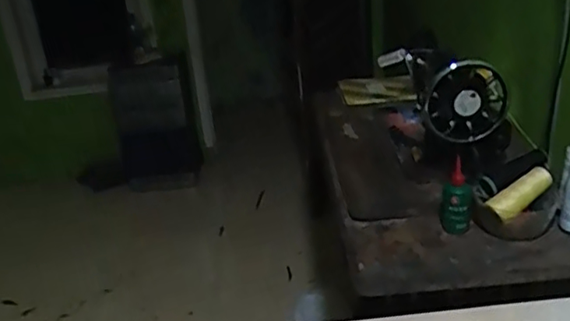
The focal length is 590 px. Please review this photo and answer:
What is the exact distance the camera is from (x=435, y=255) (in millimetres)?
854

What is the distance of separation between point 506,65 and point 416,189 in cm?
42.4

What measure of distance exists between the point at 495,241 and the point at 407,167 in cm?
24.0

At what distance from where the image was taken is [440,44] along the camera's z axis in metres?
1.161

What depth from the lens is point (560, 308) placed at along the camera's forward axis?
0.713 meters

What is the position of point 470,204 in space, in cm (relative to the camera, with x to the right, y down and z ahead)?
(27.3, 6.5, 87.3)

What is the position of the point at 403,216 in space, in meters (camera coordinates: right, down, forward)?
(0.190, 0.089, 0.950)

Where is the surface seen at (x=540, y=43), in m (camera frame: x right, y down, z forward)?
(0.499, -0.229, 1.163)

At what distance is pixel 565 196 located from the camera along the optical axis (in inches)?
33.27

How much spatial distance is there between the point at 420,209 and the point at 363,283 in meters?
0.185

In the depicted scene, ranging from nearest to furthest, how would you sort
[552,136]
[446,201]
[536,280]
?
[536,280] → [446,201] → [552,136]

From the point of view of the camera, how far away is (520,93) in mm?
1214

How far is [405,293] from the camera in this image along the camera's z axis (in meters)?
0.820

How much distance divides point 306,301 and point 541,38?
89.1 centimetres

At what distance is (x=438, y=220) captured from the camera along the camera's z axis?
35.99 inches

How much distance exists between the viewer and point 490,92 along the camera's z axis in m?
0.913

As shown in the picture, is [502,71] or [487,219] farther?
[502,71]

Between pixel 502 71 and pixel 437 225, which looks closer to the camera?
pixel 437 225

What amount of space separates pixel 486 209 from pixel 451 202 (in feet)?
0.166

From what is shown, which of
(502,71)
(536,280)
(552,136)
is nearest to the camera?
(536,280)

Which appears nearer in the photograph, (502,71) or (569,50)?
(569,50)

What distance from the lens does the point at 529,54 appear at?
3.897ft

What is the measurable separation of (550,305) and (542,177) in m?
0.212
